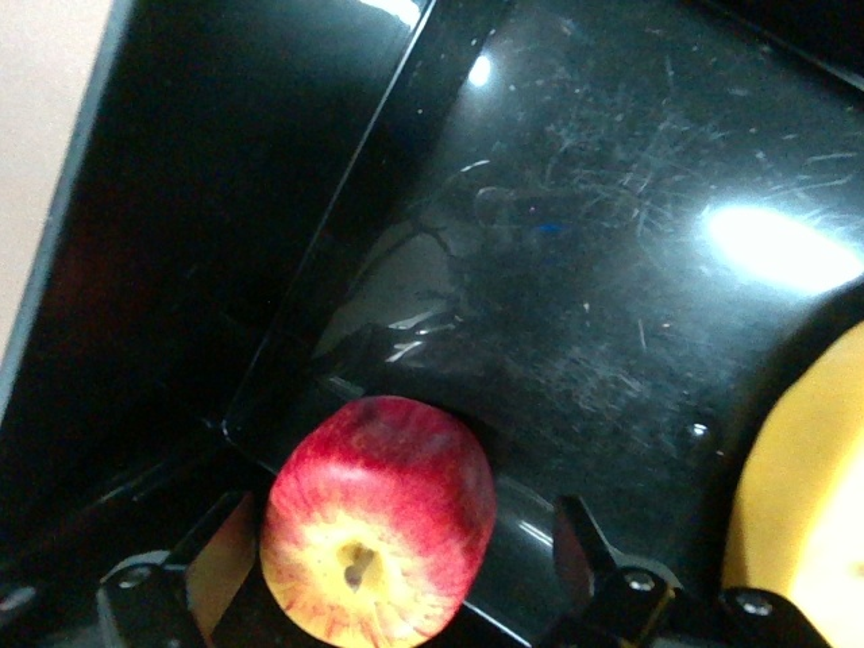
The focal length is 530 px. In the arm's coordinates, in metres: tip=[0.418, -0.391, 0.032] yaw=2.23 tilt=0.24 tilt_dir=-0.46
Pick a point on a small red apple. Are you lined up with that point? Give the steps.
Small red apple: pixel (378, 520)
Going straight down, the gripper lands at: (403, 527)
Gap right in the image: about 0.002 m
Gap up in the image: about 0.019 m
Image right, in the arm's axes = (cos(yaw), sin(yaw)) = (cos(2.23), sin(2.23)) = (-0.612, 0.790)
Image up, in the arm's axes = (-sin(yaw), cos(yaw)) = (-0.790, -0.612)
Move = gap right * image right + gap up * image up = 0.002 * (-0.612, 0.790) + 0.019 * (-0.790, -0.612) = (-0.016, -0.010) m
Goal = tip + move = (0.418, -0.391) + (-0.016, -0.010) = (0.402, -0.401) m
Distance to move = sqrt((-0.016)^2 + (-0.010)^2) = 0.019 m
Lined up (within 0.02 m)? 0.019 < 0.02, so yes
